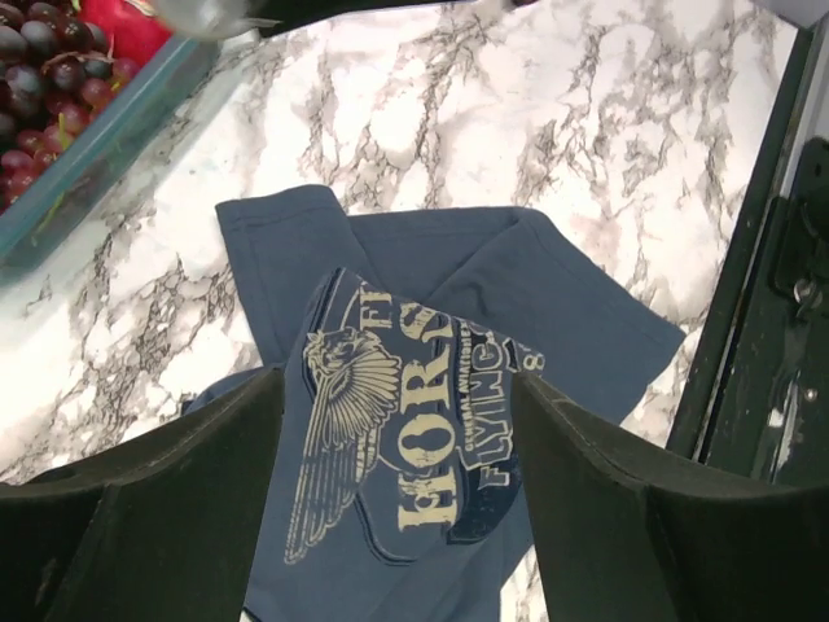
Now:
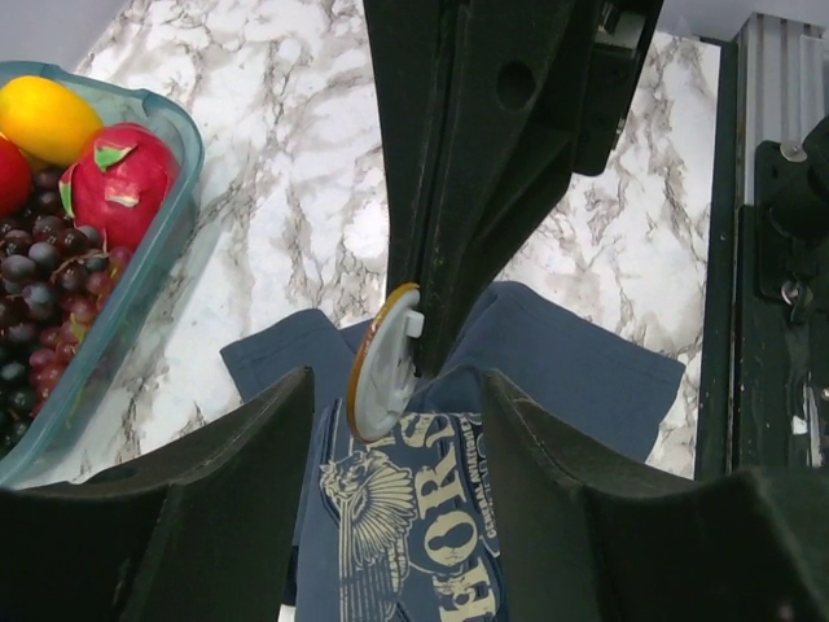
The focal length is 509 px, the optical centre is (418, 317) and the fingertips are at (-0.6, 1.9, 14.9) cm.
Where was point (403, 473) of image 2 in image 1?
[392, 361]
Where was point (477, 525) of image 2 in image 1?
[456, 434]
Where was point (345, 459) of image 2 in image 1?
[335, 332]
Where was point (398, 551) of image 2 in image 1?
[369, 441]
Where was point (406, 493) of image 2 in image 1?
[390, 382]
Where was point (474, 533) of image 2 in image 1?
[451, 441]
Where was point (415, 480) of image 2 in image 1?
[403, 371]
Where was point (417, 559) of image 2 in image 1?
[387, 453]
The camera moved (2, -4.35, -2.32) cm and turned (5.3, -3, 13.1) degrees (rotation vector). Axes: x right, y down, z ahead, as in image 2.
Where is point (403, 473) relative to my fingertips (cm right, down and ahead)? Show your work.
Same point in image 1: (392, 361)
Lens distortion: small
Without the rotation = (392, 361) rotated by (-5.3, 3, -13.1) degrees = (434, 410)
Disparity in y = 410 - 473 = -63 px
Pixels from centre = 410 - 317 = 93 px
Depth = (focal length * move down - pixels from centre * move ahead) / disparity = (509 * (-4.35) - 93 * (-2.32)) / (-63) = (-2214.15 - (-215.76)) / (-63) = -1998.39 / (-63) = 31.7 cm
Right of the camera = (x - centre x) * depth / focal length = (403 - 418) * 31.7 / 509 = -0.9 cm
Down from the camera = (y - centre y) * depth / focal length = (473 - 317) * 31.7 / 509 = 9.7 cm
From the fingertips = (right, down, depth) - fingertips = (-0.9, 9.7, 31.7) - (-0.6, 1.9, 14.9) = (-0.3, 7.8, 16.8) cm
Between the fingers? no
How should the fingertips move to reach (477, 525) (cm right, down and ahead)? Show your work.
Same point in image 1: (456, 434)
Lens distortion: small
Without the rotation = (456, 434) rotated by (-5.3, 3, -13.1) degrees = (516, 470)
Disparity in y = 470 - 525 = -55 px
Pixels from centre = 470 - 317 = 153 px
Depth = (focal length * move down - pixels from centre * move ahead) / disparity = (509 * (-4.35) - 153 * (-2.32)) / (-55) = (-2214.15 - (-354.96)) / (-55) = -1859.19 / (-55) = 33.8 cm
Right of the camera = (x - centre x) * depth / focal length = (477 - 418) * 33.8 / 509 = 3.9 cm
Down from the camera = (y - centre y) * depth / focal length = (525 - 317) * 33.8 / 509 = 13.8 cm
From the fingertips = (right, down, depth) - fingertips = (3.9, 13.8, 33.8) - (-0.6, 1.9, 14.9) = (4.5, 11.9, 18.9) cm
Between the fingers? no
